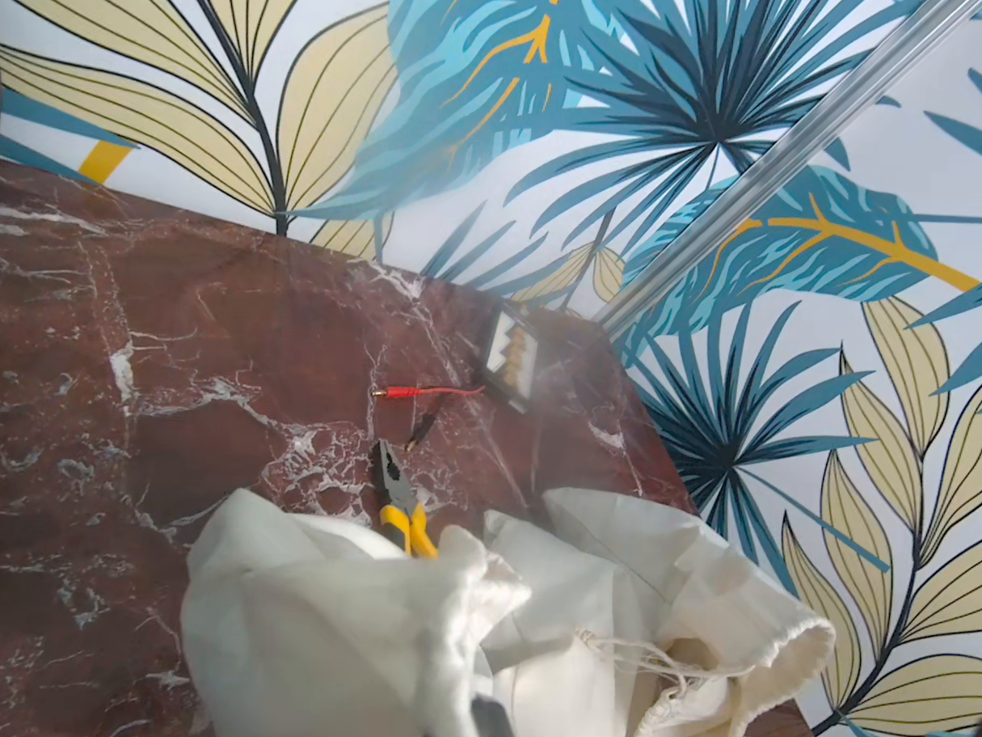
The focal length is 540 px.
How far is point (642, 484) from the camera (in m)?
0.67
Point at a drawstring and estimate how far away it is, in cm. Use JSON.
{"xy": [656, 662], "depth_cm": 33.5}
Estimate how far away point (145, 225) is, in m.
0.42
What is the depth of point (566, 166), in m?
0.59
